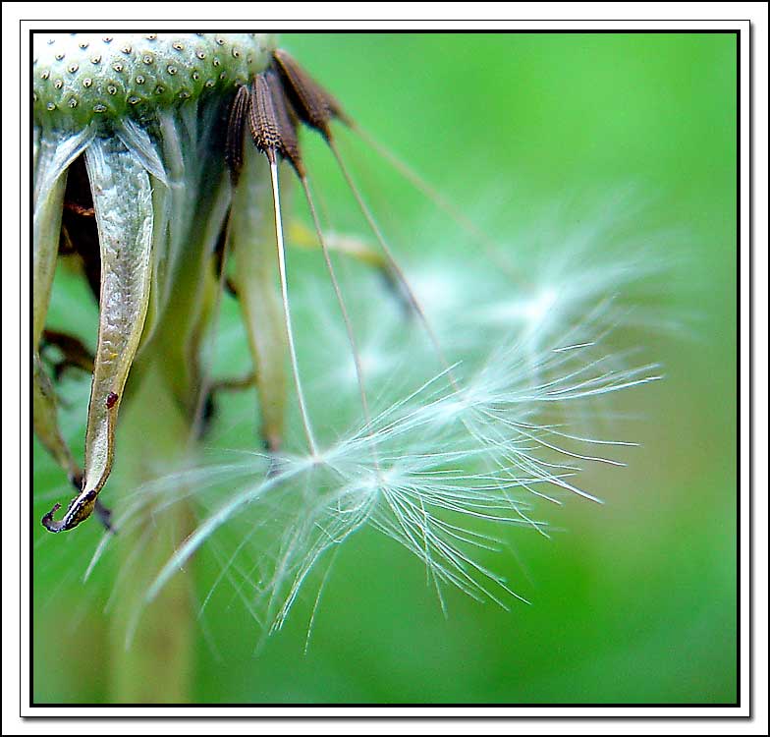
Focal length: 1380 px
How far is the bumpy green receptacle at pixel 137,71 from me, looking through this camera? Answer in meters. around 0.045 meters
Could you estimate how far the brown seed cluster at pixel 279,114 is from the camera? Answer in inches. around 1.9 inches
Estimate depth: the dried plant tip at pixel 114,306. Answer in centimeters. around 4.5 centimeters
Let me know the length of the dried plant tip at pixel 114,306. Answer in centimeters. around 1.2 centimeters
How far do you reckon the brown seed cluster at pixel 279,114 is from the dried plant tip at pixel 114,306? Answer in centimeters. around 0.9 centimeters
